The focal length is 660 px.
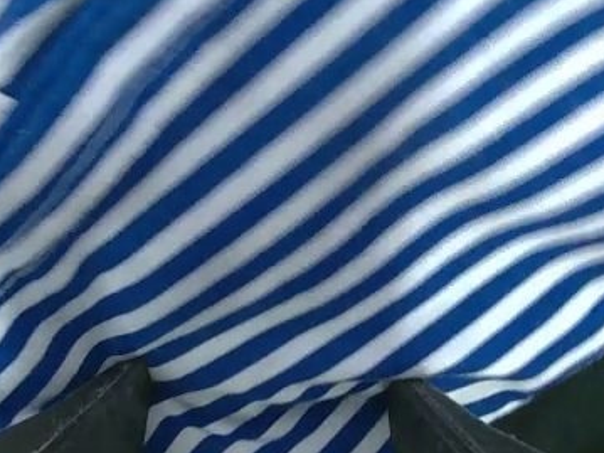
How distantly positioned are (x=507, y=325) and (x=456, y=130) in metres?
0.046

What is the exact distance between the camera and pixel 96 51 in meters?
0.114

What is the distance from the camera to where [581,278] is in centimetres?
14.4

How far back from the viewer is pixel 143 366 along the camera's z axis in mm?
140

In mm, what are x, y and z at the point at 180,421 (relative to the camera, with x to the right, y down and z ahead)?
(-28, 45, 148)

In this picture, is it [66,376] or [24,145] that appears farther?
[66,376]

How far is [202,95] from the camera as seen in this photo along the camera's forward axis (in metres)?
0.118

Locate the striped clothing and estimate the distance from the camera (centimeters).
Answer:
(303, 142), 12.2 centimeters

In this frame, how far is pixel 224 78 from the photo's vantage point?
0.117m

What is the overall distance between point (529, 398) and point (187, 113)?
0.101m

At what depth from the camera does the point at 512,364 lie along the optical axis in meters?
0.146

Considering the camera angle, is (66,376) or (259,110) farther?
(66,376)

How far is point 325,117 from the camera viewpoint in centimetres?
12.1

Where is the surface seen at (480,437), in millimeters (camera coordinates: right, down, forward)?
(28, 33, 100)

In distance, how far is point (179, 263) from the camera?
13.0 cm

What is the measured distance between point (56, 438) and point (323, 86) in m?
0.073

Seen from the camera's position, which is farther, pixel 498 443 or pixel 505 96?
pixel 505 96
